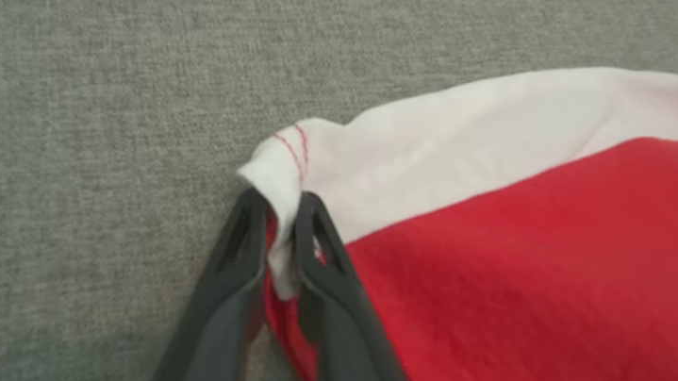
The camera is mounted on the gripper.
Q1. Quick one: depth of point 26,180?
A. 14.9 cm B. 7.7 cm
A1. B.

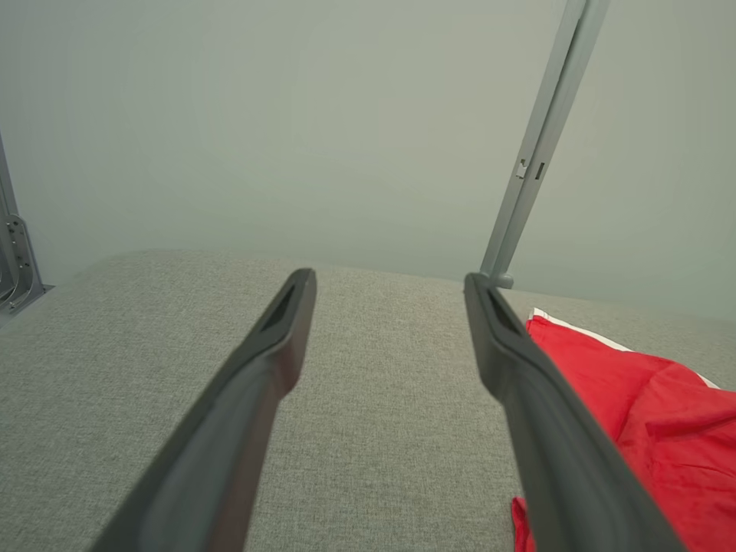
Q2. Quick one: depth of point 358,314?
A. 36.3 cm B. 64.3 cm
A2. A.

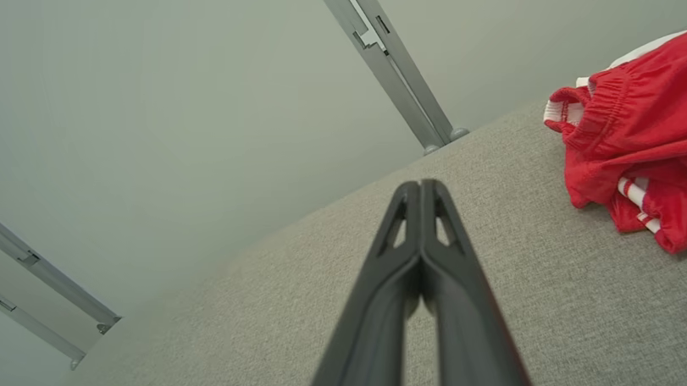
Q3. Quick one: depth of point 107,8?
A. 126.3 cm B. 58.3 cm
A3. B.

